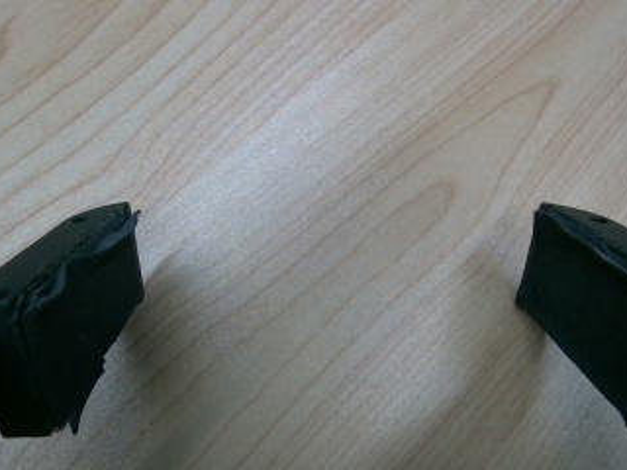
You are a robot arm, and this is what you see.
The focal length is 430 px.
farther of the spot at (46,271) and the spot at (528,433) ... the spot at (528,433)
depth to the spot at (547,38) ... 13.2 centimeters
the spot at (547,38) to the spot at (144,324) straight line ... 14.2 centimeters
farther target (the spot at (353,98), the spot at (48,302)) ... the spot at (353,98)
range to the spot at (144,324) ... 9.5 centimeters
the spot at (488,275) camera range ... 10.2 centimeters
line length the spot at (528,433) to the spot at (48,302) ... 9.4 centimeters
